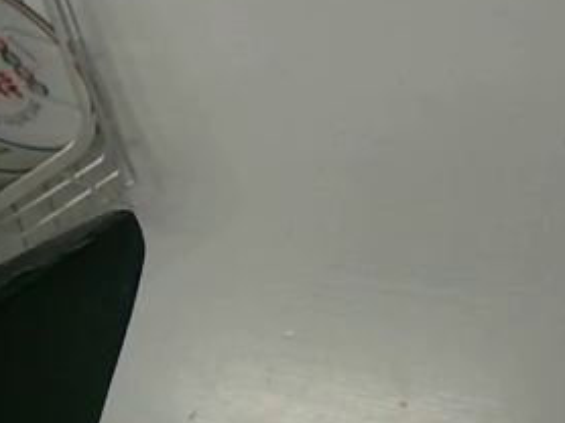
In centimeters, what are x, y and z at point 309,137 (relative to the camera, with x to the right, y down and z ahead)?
(2.2, -5.7, 60.8)

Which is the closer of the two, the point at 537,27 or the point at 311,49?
the point at 537,27

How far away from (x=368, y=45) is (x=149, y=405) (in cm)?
30.8

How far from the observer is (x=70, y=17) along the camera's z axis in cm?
76.1

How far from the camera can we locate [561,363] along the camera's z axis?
47.3 centimetres

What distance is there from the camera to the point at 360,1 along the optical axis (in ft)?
2.101

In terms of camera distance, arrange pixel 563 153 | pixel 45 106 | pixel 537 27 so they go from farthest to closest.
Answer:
pixel 45 106 → pixel 537 27 → pixel 563 153

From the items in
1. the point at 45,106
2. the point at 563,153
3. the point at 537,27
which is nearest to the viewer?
the point at 563,153

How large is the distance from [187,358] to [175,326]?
0.087 feet

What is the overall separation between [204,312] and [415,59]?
0.242 m

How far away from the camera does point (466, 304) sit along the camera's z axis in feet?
1.676

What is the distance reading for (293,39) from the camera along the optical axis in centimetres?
65.2

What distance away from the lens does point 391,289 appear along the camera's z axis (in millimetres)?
536

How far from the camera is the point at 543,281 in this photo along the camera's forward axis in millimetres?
495

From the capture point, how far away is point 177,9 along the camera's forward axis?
71.8 centimetres

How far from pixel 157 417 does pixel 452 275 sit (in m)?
0.222

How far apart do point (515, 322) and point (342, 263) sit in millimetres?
126

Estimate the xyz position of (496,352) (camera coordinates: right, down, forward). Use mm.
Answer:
(133, 87, 492)

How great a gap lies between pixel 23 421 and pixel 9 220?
55.9 centimetres

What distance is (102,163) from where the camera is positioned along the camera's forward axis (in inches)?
26.30

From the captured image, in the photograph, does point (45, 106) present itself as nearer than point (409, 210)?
No

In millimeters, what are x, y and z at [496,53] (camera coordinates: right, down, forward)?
(159, -116, 570)
